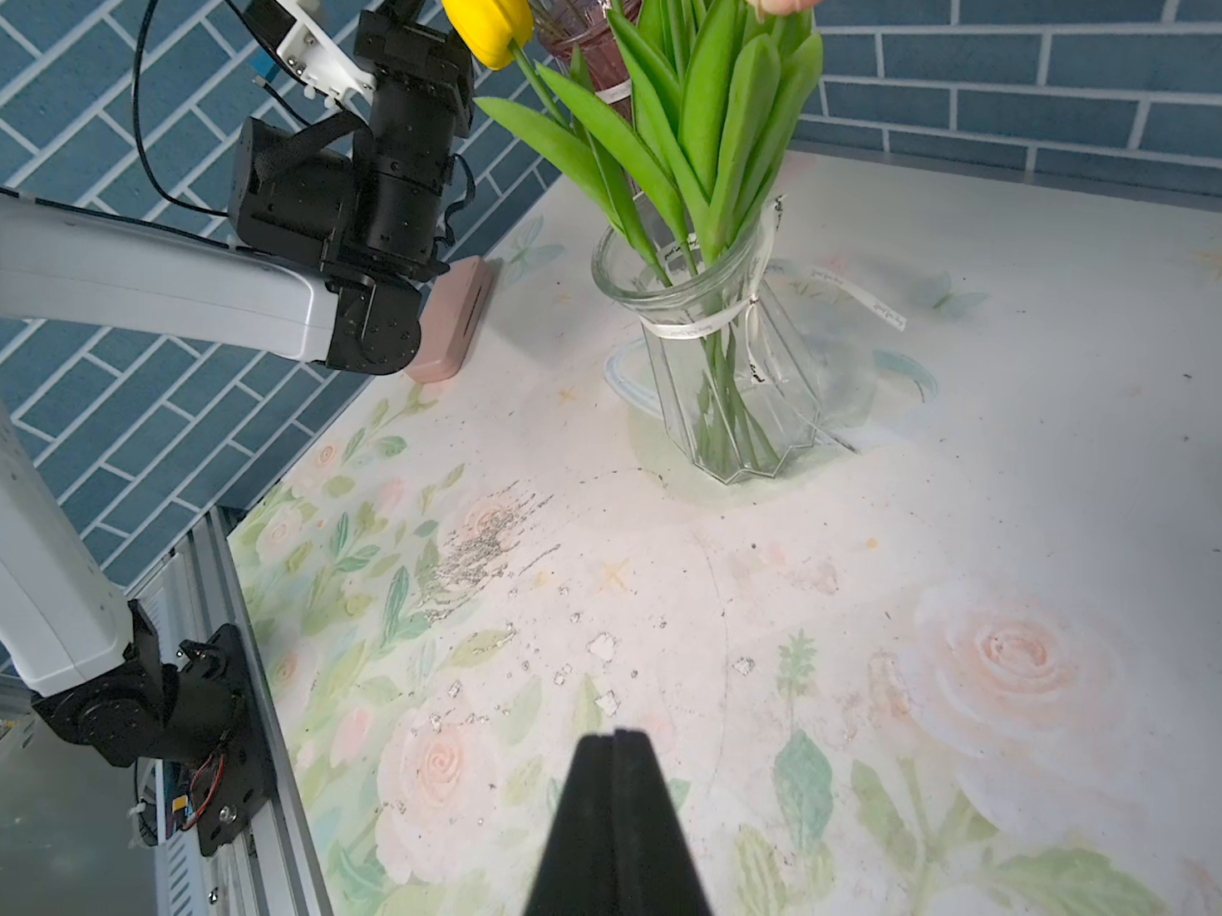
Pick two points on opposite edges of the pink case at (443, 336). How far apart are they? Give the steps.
True size ≈ 16.1 cm
Edge pixels: (426, 382), (473, 257)
Apparent size = √((473 − 426)² + (382 − 257)²) = 134 px
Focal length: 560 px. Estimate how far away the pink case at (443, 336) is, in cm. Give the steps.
Distance from the camera = focal length × true size ÷ apparent size = 560 × 16.1 ÷ 134 = 67.3 cm
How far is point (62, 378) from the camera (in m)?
0.58
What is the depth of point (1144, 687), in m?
0.27
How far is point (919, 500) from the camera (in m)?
0.35
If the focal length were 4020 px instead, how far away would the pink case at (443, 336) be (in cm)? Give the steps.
Distance from the camera = focal length × true size ÷ apparent size = 4020 × 16.1 ÷ 134 = 483.0 cm
